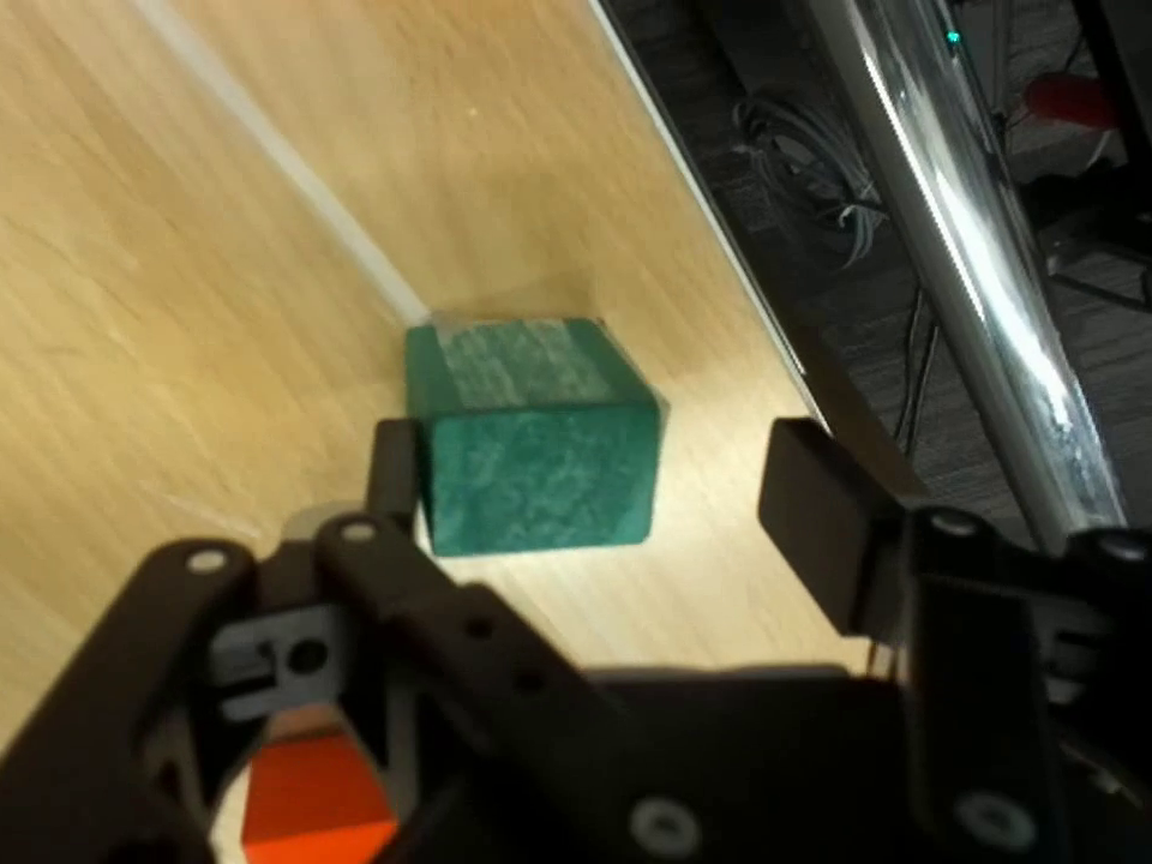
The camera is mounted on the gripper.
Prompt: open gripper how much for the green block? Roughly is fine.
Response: About 4 centimeters.

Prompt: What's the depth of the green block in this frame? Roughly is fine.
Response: About 15 centimeters.

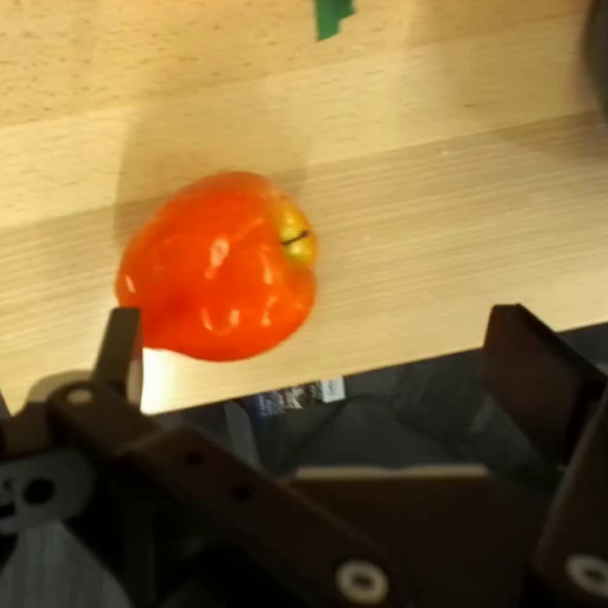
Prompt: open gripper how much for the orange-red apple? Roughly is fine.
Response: About 8 centimeters.

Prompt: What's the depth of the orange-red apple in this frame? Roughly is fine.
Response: About 23 centimeters.

